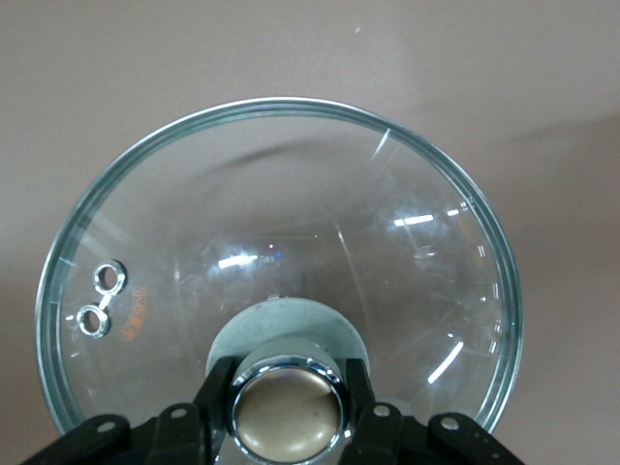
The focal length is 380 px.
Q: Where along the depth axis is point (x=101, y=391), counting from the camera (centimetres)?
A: 20.7 cm
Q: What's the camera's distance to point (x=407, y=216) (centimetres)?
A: 26.0 cm
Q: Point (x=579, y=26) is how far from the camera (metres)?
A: 0.257 m
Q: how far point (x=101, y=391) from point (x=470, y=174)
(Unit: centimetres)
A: 27.6 cm
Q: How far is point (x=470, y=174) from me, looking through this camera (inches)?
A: 10.8 in
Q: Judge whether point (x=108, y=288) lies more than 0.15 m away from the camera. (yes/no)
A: Yes
